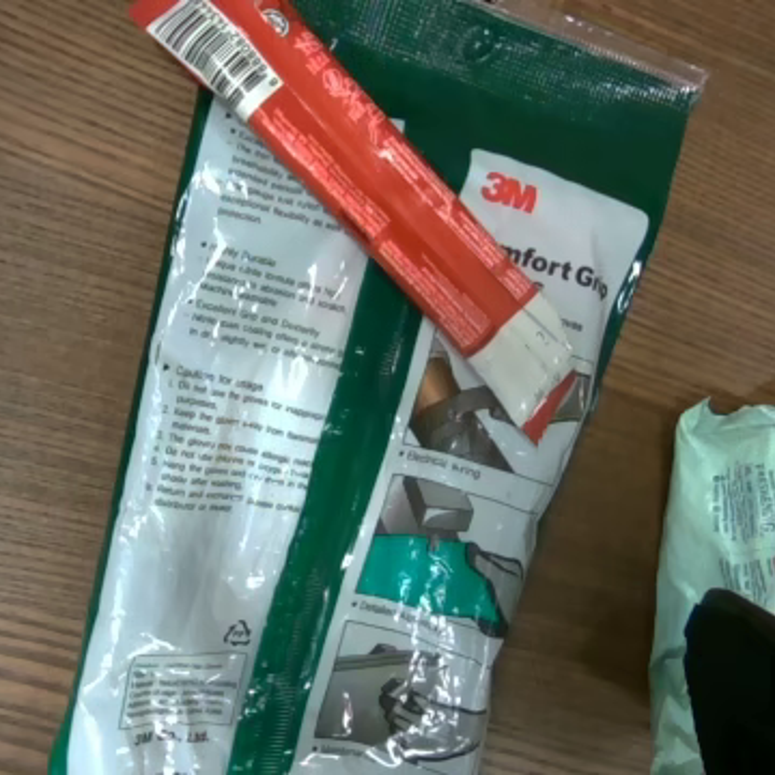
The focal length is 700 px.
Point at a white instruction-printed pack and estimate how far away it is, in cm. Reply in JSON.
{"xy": [339, 483], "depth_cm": 20.0}
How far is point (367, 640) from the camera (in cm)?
20.8
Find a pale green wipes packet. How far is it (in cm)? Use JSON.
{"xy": [769, 528], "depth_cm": 20.6}
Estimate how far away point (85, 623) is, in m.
0.204
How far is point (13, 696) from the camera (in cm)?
20.4
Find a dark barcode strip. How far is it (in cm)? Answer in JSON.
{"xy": [196, 33], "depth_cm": 16.9}
